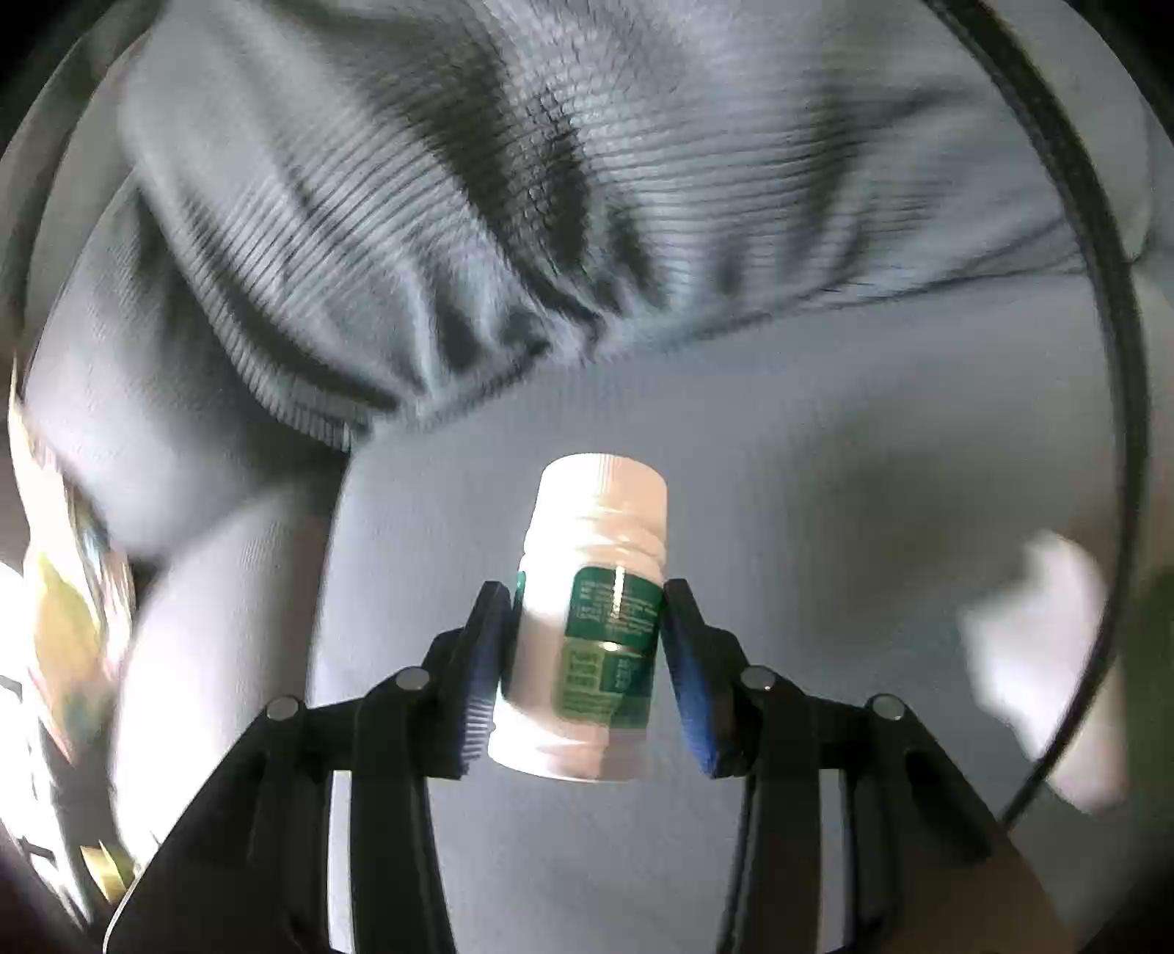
I'm wondering whether the white pill bottle located at (577, 684) is less wide than 0.05 meters. (Y/N) Y.
The white pill bottle located at (577, 684) — depth in m? A rough figure will do. Just the number. 0.09
